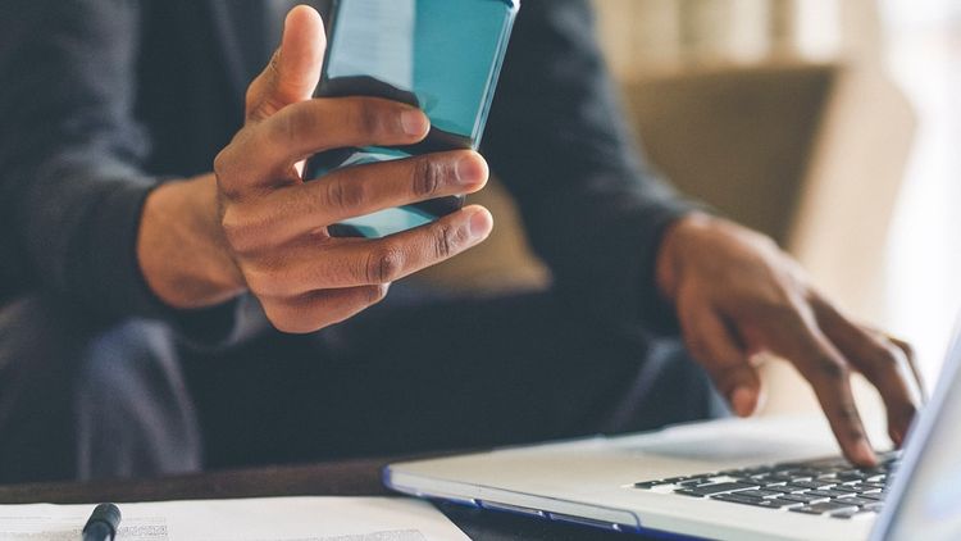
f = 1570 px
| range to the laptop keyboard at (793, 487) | 64.5 centimeters. |
